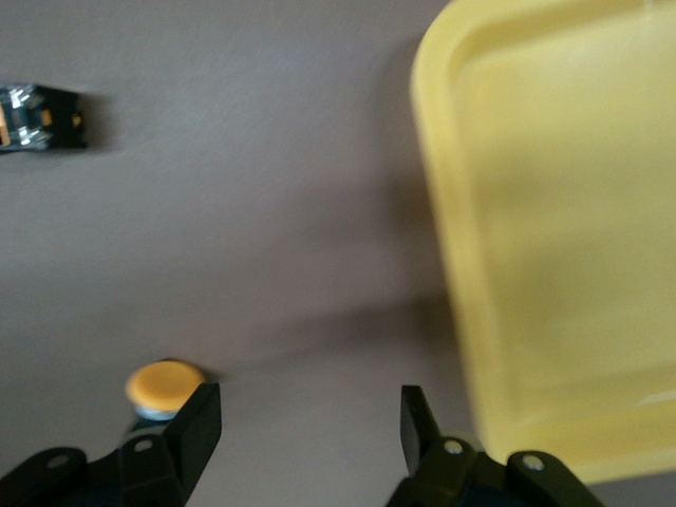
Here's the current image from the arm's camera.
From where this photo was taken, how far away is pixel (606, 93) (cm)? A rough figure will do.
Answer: 20 centimeters.
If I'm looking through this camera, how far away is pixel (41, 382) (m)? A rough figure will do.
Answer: 0.26 meters.
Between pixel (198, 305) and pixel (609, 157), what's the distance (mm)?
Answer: 240 millimeters.
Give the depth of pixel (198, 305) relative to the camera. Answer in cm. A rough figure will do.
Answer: 24 centimeters.
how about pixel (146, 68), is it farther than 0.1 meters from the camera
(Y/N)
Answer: Y.
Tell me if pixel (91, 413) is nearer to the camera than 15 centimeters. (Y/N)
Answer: N.
